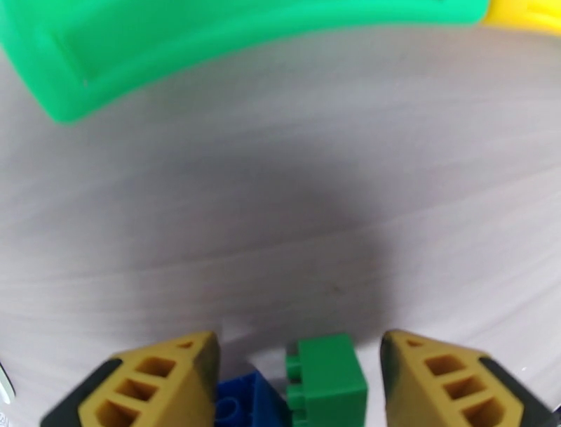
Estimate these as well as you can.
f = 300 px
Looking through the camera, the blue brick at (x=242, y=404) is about 85 mm away.
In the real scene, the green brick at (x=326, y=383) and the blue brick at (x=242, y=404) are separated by 37 mm, point to point.
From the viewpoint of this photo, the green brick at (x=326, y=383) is 73 mm away.
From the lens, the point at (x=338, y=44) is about 82 mm away.
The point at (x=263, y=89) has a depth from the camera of 84 mm.
